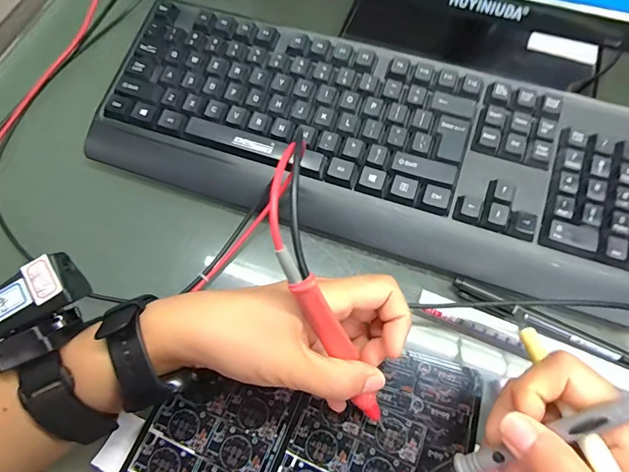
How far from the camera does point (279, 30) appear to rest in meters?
0.366

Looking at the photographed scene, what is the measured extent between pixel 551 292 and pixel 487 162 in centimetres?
10.3

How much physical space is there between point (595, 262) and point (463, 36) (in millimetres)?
282

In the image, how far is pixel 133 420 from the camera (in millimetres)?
274

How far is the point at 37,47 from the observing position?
431 mm

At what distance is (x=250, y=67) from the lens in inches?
13.94

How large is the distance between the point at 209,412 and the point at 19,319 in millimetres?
123

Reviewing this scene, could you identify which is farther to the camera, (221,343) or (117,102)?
(117,102)

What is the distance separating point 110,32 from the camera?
0.416 metres

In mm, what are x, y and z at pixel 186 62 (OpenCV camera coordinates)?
(-106, -143, 356)

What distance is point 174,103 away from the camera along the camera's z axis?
34.7cm

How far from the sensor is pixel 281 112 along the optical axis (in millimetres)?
342

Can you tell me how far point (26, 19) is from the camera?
0.423m

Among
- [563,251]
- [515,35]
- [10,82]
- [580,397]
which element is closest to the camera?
[580,397]

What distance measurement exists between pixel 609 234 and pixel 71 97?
46.3 cm

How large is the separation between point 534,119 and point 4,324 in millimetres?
369

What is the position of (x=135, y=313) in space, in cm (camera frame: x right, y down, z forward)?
(-9.7, 4.2, 23.3)

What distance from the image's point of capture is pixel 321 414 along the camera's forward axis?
277 mm

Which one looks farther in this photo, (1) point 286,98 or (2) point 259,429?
(1) point 286,98

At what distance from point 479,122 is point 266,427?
265 mm

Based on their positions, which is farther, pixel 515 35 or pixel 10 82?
pixel 515 35

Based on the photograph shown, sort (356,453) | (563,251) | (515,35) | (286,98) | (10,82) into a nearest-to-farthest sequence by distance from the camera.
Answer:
(356,453) → (563,251) → (286,98) → (10,82) → (515,35)

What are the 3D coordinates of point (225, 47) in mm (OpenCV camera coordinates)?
(-74, -157, 360)
